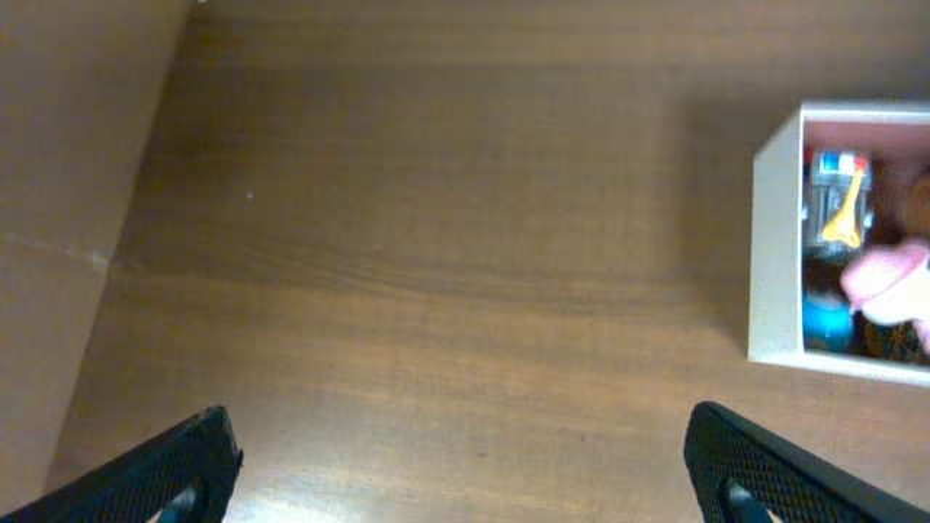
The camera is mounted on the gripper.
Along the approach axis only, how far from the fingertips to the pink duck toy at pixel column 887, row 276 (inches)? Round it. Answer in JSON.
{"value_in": 9}

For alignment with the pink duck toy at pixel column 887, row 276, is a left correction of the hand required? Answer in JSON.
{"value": false}

